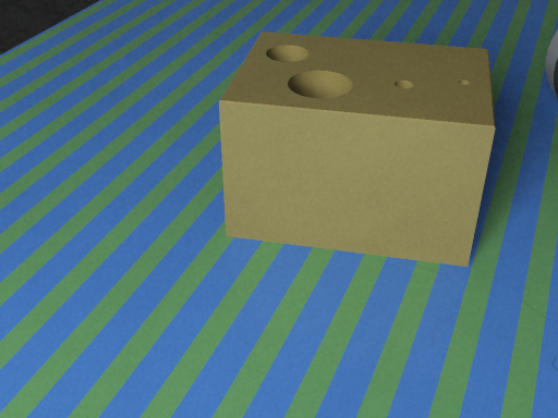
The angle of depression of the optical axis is 35°.
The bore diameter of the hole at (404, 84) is 0.3in.
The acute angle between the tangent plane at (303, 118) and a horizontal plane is 90°.
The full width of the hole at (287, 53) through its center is 0.7in.
